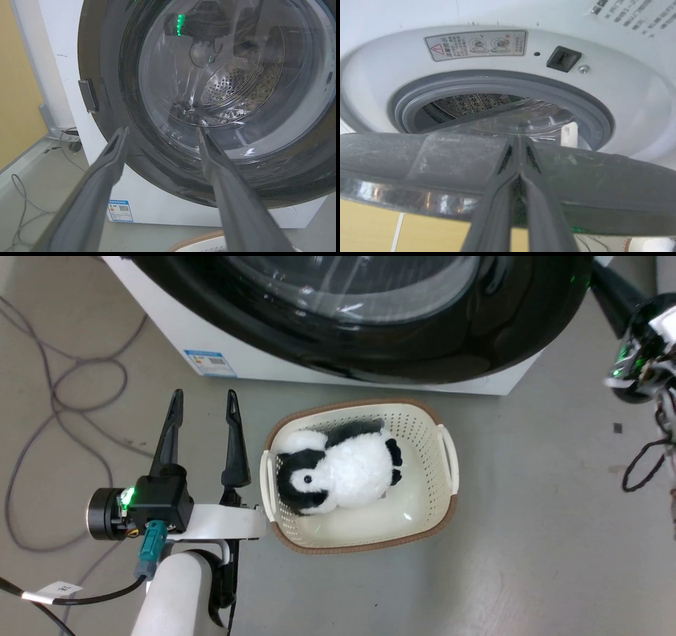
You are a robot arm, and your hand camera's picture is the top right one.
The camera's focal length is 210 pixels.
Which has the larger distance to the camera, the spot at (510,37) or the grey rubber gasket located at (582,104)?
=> the grey rubber gasket located at (582,104)
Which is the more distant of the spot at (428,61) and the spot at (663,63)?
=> the spot at (428,61)
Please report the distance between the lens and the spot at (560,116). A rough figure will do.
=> 291 mm
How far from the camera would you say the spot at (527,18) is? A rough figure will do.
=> 116 mm
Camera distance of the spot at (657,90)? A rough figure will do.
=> 190 mm
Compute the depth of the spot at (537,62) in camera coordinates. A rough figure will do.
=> 175 mm
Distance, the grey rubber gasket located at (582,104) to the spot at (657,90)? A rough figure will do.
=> 71 mm
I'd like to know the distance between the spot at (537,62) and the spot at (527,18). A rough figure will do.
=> 61 mm
